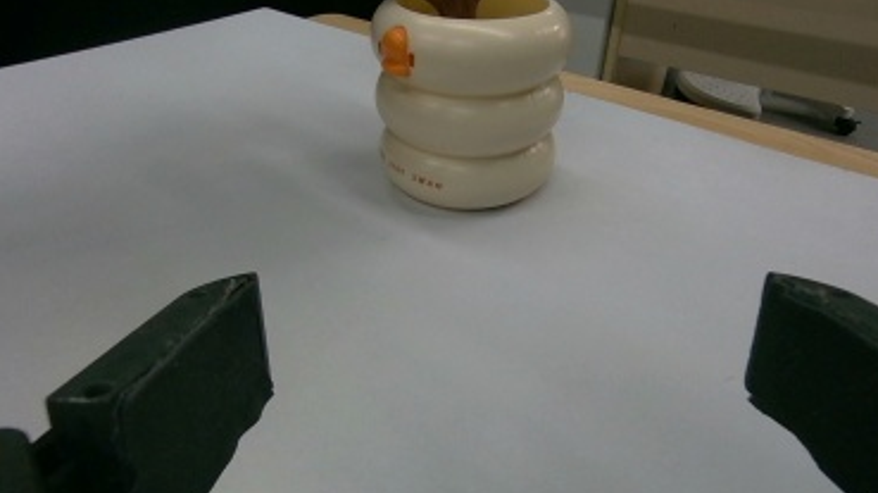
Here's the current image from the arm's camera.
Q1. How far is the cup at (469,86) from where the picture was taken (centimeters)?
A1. 24.0 cm

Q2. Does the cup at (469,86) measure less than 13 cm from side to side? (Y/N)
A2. Y

